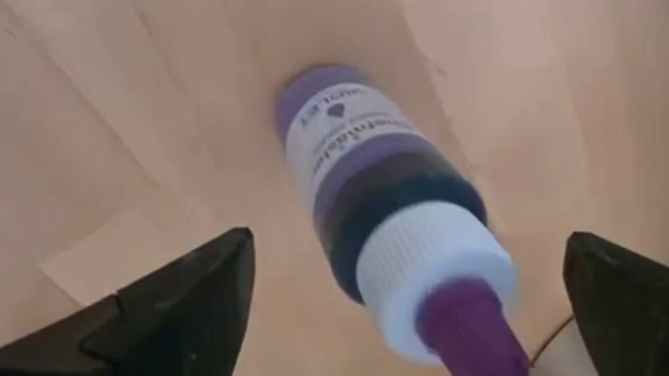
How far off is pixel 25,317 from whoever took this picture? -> 17.9 cm.
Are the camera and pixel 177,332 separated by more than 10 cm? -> Nope.
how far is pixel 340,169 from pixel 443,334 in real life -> 4.5 cm.
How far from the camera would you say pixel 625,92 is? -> 20.5 cm.
